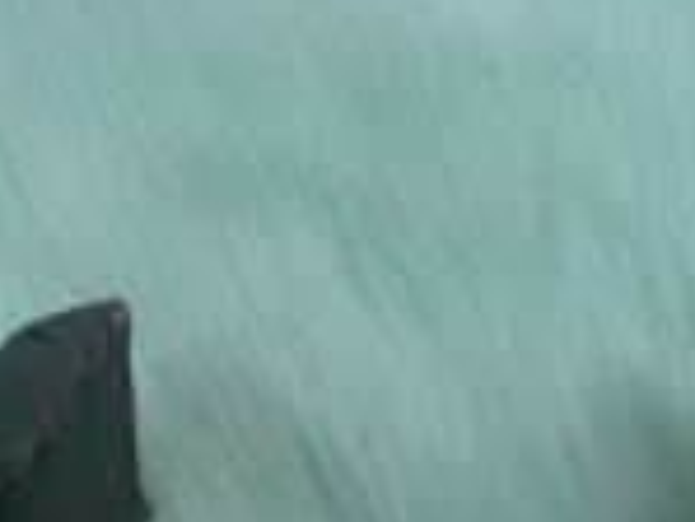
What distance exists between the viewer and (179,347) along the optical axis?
0.118m

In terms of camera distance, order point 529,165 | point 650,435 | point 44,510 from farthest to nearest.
point 529,165, point 650,435, point 44,510

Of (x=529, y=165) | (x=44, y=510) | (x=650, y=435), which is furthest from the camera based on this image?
(x=529, y=165)

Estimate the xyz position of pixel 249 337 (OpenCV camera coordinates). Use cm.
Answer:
(-1.1, 0.9, 11.9)

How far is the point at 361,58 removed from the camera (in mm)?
142

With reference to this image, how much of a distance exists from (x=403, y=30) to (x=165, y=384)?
63mm

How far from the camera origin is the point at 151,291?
122 mm

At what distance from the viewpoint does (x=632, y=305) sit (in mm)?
122

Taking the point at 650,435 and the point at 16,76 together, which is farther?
the point at 16,76

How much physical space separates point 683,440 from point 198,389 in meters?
0.055

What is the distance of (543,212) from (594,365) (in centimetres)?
2.2

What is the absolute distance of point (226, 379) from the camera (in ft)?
0.380

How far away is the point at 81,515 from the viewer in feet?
0.252

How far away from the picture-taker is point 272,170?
0.432 feet

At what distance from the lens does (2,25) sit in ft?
0.475

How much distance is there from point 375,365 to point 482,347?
13mm

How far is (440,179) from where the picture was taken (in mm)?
131

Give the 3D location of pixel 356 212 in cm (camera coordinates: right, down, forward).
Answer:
(0.1, -0.6, 12.8)

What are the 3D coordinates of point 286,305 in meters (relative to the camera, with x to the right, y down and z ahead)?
(-0.007, 0.005, 0.121)

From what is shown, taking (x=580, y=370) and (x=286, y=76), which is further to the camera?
(x=286, y=76)

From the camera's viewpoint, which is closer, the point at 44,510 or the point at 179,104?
the point at 44,510
